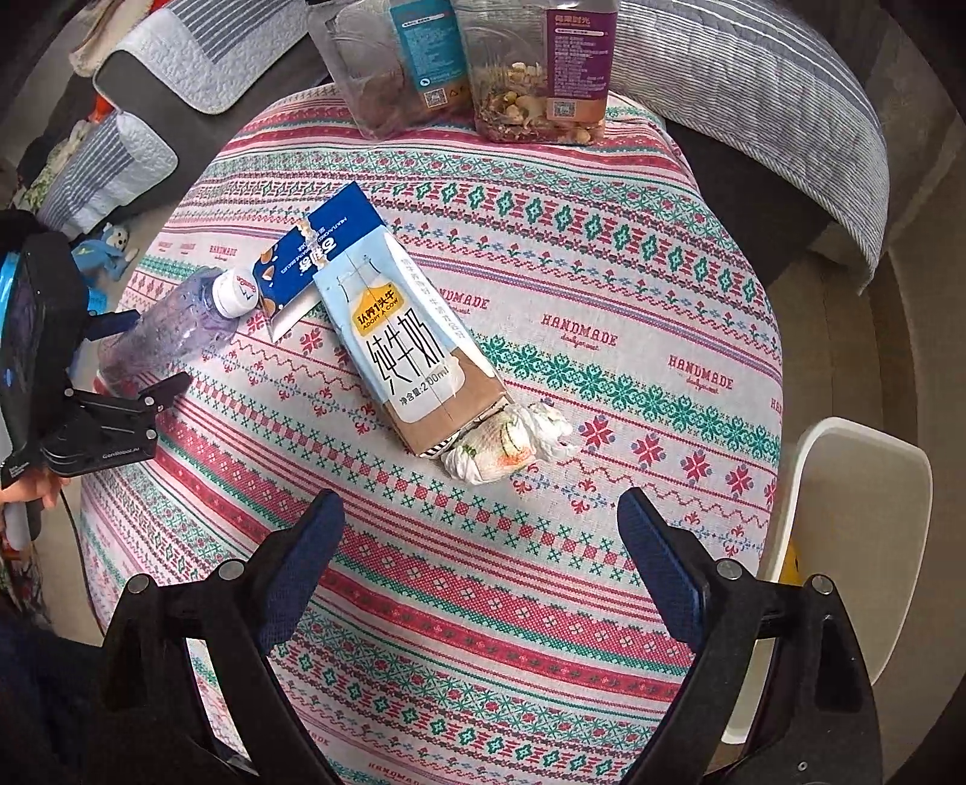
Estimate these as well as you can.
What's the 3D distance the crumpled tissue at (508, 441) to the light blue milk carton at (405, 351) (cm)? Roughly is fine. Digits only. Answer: 6
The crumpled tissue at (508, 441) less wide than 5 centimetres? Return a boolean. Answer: true
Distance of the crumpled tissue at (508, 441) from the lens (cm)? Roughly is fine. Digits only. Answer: 15
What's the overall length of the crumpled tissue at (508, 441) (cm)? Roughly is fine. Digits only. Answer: 6
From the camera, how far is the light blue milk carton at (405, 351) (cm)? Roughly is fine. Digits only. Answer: 16
